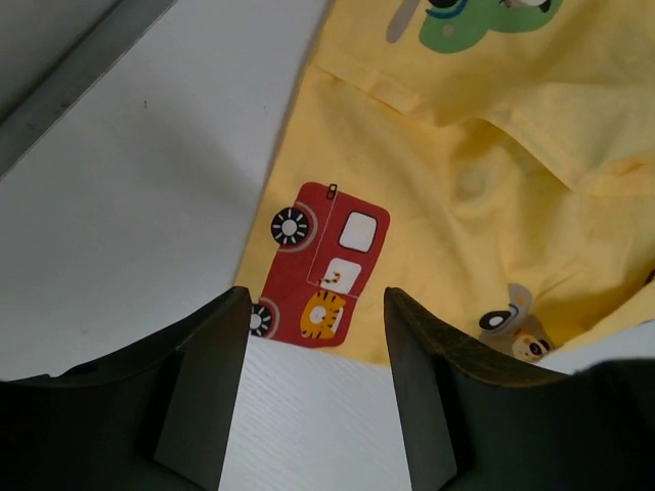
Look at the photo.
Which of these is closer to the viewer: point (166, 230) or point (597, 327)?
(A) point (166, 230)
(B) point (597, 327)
(A) point (166, 230)
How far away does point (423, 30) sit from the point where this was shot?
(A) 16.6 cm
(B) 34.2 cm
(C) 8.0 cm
(A) 16.6 cm
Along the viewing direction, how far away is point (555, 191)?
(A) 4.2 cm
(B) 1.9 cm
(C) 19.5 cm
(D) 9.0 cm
(C) 19.5 cm
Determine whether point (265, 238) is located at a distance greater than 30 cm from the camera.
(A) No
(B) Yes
(A) No
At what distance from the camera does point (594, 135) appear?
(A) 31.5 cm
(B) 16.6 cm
(B) 16.6 cm
